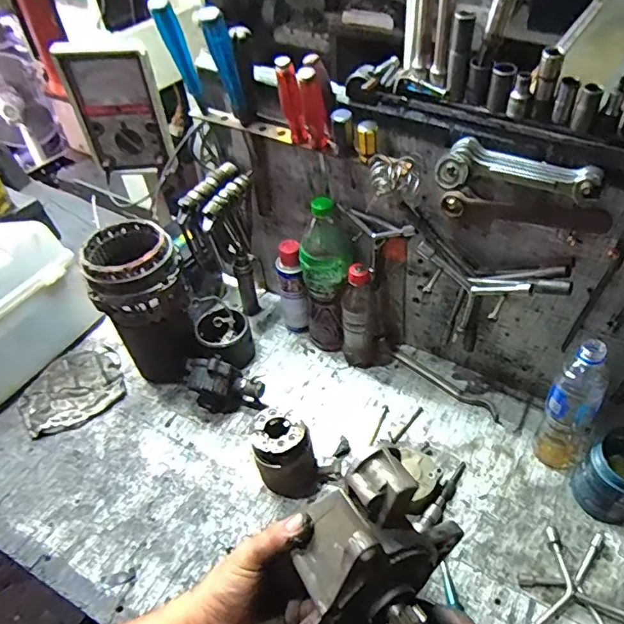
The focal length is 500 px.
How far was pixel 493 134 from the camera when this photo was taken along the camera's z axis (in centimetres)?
57.0

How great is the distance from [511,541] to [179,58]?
29.65 inches

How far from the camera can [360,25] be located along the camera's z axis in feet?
8.515

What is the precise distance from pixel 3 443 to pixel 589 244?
2.818 ft

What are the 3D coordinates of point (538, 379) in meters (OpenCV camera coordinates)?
(0.350, 0.105, 0.744)

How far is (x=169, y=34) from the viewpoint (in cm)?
67.4

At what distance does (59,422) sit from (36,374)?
0.118 meters

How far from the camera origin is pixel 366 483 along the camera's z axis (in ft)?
1.203

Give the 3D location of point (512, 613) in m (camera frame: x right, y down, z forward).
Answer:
(0.242, 0.364, 0.553)

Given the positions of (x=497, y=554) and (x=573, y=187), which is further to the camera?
(x=497, y=554)

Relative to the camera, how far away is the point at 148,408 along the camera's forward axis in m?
0.821

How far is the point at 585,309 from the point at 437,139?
10.96 inches

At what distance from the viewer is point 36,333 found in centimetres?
86.4

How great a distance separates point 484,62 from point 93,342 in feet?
2.488

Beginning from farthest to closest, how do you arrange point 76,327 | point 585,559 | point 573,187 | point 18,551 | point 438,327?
point 76,327 > point 438,327 > point 18,551 > point 585,559 > point 573,187

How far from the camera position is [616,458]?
64.0 cm

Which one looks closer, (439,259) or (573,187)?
(573,187)

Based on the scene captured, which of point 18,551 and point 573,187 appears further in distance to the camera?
point 18,551

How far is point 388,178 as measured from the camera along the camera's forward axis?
60.5cm

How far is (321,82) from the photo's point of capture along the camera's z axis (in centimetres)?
59.4

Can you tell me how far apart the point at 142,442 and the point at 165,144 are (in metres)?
0.467

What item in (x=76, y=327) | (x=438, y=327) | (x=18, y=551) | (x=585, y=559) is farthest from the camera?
(x=76, y=327)

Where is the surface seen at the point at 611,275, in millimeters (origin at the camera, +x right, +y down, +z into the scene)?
(344, -40, 558)
